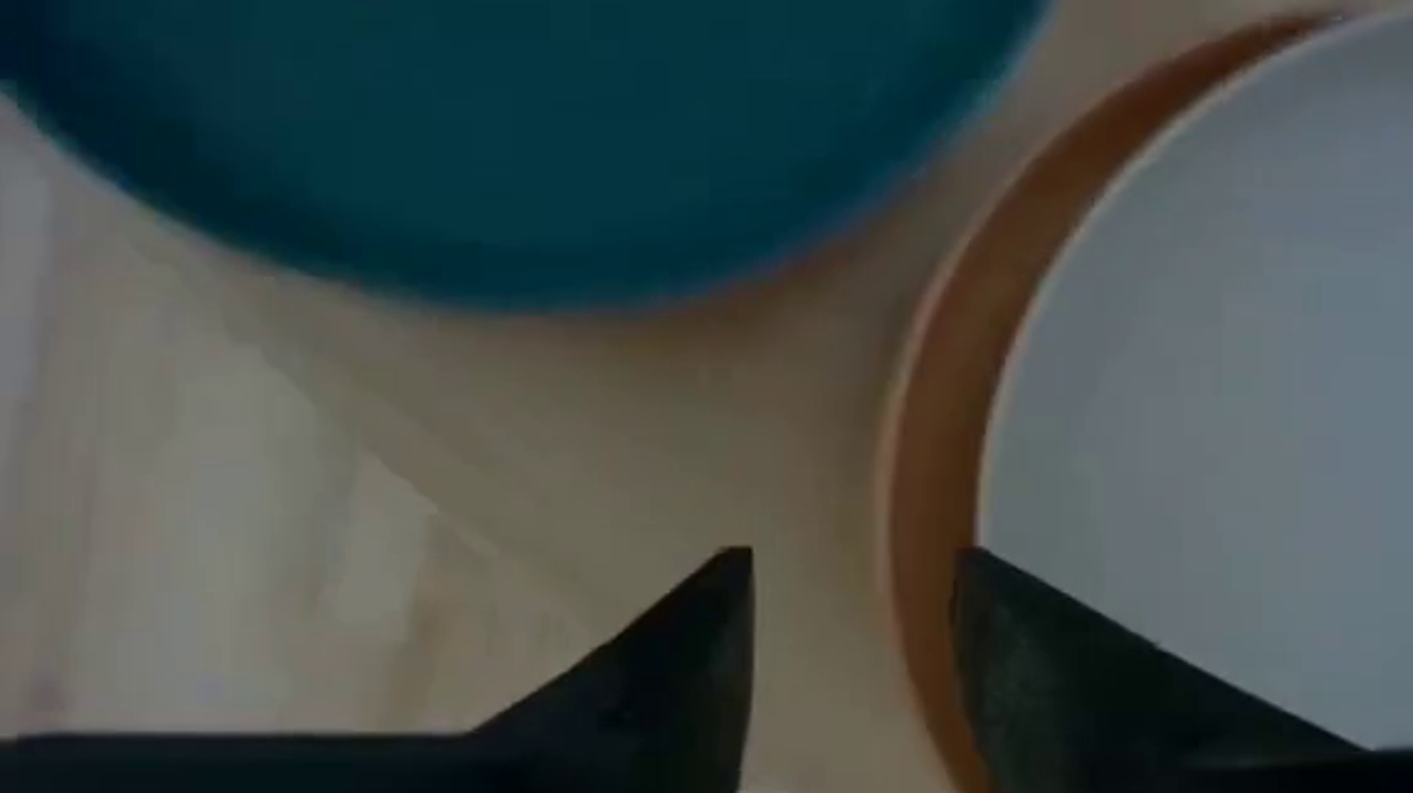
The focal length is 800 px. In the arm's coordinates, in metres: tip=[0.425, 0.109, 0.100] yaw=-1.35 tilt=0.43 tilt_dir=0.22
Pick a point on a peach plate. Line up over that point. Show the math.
Peach plate: pixel (937, 495)
Spot straight below the gripper: (840, 561)
Gap right in the picture ≈ 0.016 m
Gap up in the picture ≈ 0.014 m
Picture right, in the arm's axes = (cos(yaw), sin(yaw)) = (cos(-1.35), sin(-1.35)) = (0.219, -0.976)
Picture up, in the arm's axes = (-sin(yaw), cos(yaw)) = (0.976, 0.219)
Move = gap right × picture right + gap up × picture up = 0.016 × (0.219, -0.976) + 0.014 × (0.976, 0.219) = (0.017, -0.013) m
Goal = tip + move = (0.425, 0.109) + (0.017, -0.013) = (0.442, 0.096) m
Length of the move = √(0.017² + (-0.013)²) = 0.021 m
Lined up before the move (within 0.02 m)? 0.021 ≥ 0.02, so no
